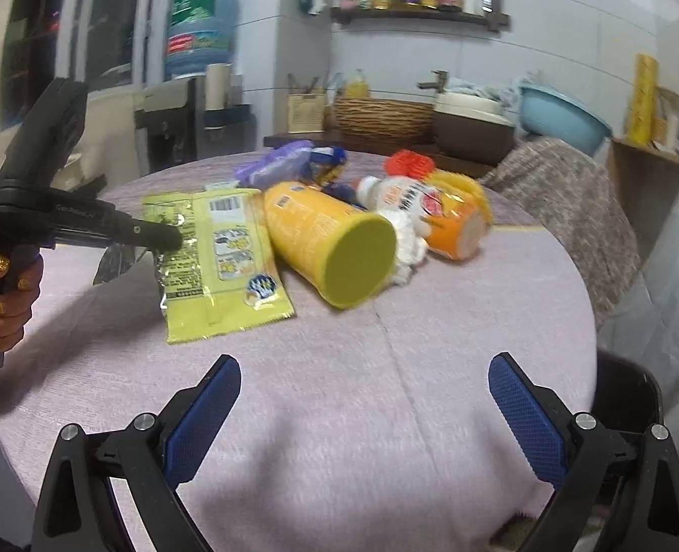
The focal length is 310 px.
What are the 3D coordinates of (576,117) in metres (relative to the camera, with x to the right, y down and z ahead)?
(0.648, -0.443, 0.586)

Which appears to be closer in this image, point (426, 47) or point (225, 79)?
point (225, 79)

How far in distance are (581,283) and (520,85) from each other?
79.4 centimetres

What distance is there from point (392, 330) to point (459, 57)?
124.6 centimetres

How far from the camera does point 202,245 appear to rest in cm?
22.4

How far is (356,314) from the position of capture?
0.734 feet

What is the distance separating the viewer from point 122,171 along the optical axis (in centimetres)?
96.1

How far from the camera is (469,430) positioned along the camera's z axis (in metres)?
0.141

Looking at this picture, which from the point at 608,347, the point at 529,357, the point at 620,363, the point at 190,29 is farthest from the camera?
the point at 190,29

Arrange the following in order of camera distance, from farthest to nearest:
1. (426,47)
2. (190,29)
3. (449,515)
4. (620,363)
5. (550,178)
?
(426,47) → (190,29) → (550,178) → (620,363) → (449,515)

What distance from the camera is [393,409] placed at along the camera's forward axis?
156mm

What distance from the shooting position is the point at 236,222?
0.236 metres

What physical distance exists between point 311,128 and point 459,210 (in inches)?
39.19

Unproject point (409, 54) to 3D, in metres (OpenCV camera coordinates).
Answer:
(0.272, -0.923, 1.023)

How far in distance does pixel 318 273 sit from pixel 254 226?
0.255 ft

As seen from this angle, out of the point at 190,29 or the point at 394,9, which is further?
the point at 394,9

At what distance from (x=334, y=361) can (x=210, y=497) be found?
10.9cm

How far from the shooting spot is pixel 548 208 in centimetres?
68.7

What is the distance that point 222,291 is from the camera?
211 mm

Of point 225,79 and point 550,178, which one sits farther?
point 225,79

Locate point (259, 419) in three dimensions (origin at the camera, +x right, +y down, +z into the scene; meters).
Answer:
(-0.044, 0.076, 0.149)

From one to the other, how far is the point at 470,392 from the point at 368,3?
4.588 feet

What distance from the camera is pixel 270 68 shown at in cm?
92.8
